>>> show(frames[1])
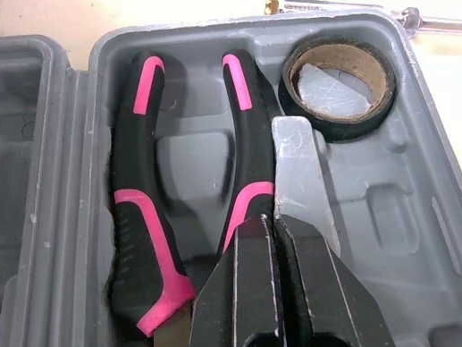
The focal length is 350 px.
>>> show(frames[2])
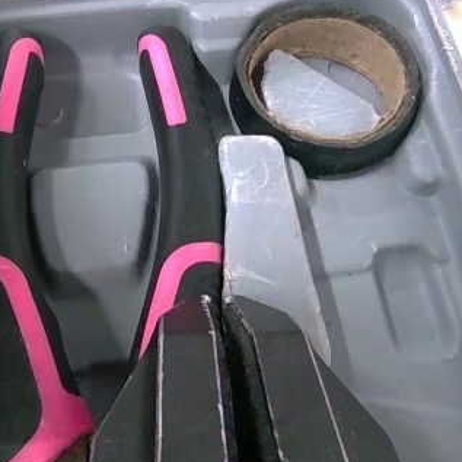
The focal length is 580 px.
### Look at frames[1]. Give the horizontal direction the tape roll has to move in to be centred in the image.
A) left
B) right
A

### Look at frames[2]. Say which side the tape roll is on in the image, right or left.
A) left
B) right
B

